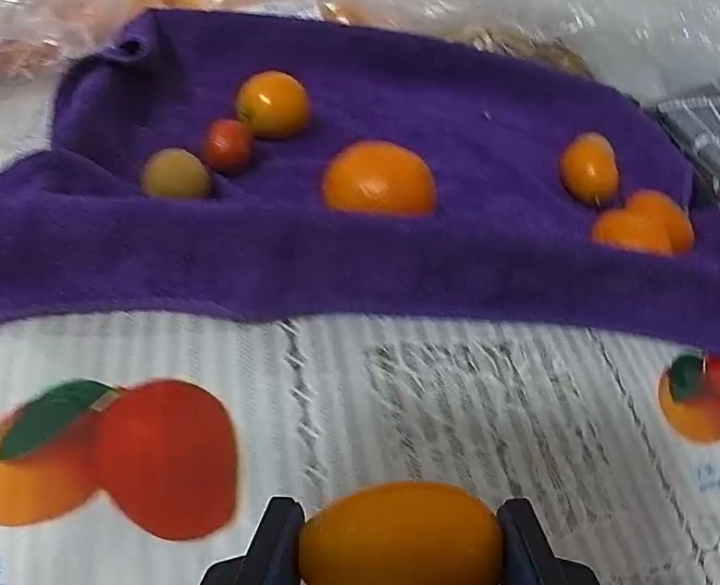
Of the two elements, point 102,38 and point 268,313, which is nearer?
point 268,313

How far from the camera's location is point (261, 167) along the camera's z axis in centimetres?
24.8

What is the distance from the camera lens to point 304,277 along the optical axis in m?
0.187

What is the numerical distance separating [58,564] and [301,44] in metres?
0.301

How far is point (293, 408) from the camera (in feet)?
0.559

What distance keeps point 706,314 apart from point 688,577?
0.411 ft

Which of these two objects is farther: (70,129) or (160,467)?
(70,129)

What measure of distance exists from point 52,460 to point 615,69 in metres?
0.472

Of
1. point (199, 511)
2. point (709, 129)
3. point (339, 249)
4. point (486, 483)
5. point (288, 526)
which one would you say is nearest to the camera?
point (288, 526)

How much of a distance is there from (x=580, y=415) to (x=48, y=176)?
202 mm

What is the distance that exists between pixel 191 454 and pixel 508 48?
1.168 feet

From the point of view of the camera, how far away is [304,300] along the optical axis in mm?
192

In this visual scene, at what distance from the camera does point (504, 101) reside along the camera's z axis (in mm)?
359

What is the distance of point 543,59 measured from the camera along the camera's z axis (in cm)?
39.4

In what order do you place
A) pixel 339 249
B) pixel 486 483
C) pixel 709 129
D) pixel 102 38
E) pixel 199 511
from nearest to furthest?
pixel 199 511
pixel 486 483
pixel 339 249
pixel 102 38
pixel 709 129

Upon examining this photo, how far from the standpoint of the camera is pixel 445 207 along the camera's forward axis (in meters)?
0.257

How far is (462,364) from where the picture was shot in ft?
0.645

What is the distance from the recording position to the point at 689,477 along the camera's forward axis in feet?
0.590

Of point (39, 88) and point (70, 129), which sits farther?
point (39, 88)

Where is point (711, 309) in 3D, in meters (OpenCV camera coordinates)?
(0.159, 0.003, 0.225)

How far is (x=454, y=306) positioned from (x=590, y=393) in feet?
0.201

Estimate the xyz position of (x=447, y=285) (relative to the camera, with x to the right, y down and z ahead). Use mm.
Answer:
(31, -3, 200)

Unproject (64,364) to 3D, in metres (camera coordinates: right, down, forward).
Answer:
(-0.094, 0.020, 0.163)
